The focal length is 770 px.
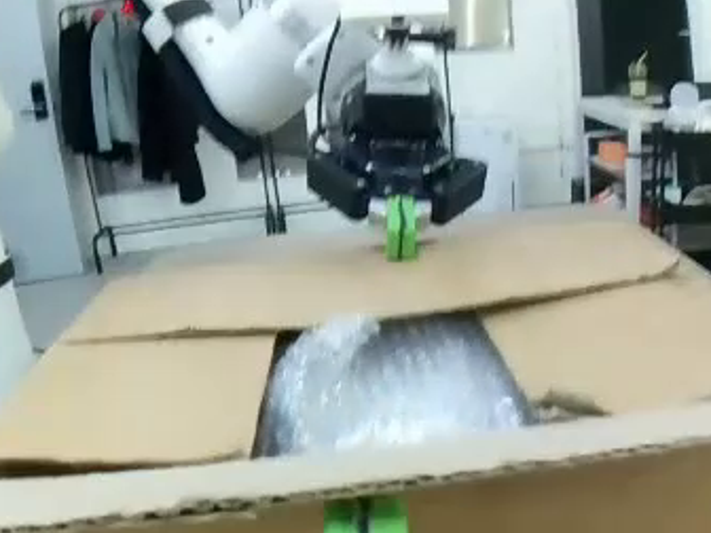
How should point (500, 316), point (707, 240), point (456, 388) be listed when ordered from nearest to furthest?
point (456, 388)
point (500, 316)
point (707, 240)

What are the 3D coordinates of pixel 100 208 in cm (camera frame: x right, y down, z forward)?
(-148.9, -35.8, 425.8)

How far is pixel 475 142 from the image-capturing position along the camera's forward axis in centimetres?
405.0

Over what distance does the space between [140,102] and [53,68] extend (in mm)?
530

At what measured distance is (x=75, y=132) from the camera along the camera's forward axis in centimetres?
389.1

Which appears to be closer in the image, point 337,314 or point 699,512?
point 699,512

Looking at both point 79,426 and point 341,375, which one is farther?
point 341,375

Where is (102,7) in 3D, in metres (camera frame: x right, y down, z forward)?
(-1.373, -1.452, 3.853)

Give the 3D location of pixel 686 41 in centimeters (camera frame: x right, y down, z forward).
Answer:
(200.8, -139.6, 417.0)

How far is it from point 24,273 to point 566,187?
3.199 meters

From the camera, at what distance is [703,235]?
9.601 feet

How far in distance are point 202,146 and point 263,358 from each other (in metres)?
3.997

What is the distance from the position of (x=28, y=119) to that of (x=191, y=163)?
943 millimetres

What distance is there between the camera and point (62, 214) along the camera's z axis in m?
3.978

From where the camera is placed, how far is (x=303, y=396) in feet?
1.058

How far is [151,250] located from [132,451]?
4.228 metres

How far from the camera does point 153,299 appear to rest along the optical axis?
0.442 metres

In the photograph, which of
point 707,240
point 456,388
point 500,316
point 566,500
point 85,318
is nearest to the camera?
point 566,500

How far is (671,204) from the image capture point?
8.883 ft

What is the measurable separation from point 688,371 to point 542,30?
417.5cm

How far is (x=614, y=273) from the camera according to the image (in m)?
0.400

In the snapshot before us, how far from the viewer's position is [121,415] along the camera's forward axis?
11.88 inches

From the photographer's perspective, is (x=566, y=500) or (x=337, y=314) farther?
(x=337, y=314)
